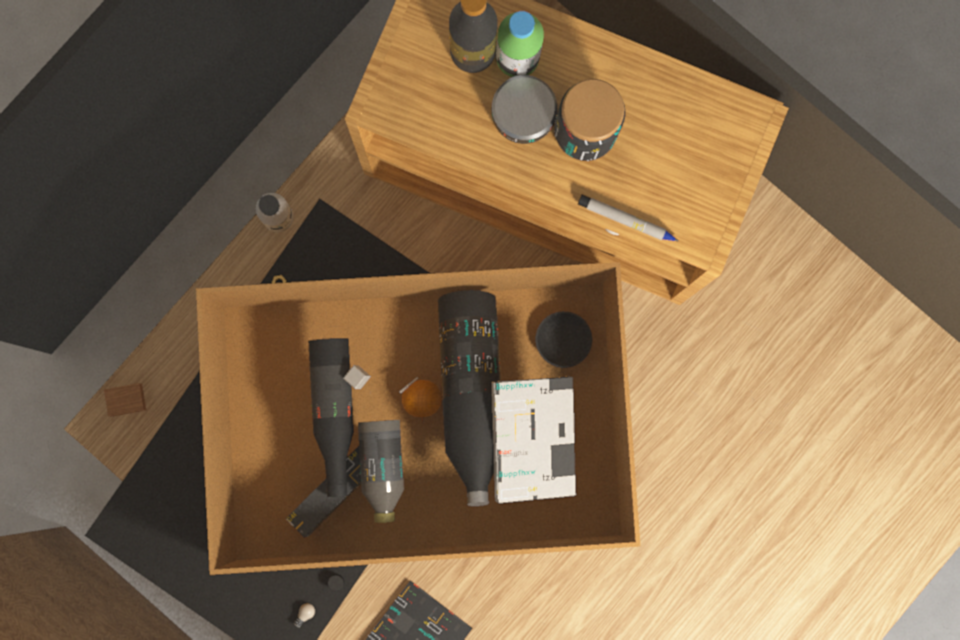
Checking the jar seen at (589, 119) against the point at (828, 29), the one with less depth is the jar seen at (589, 119).
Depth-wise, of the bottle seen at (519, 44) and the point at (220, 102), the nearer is the bottle seen at (519, 44).
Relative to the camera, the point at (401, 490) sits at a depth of 2.29 m.
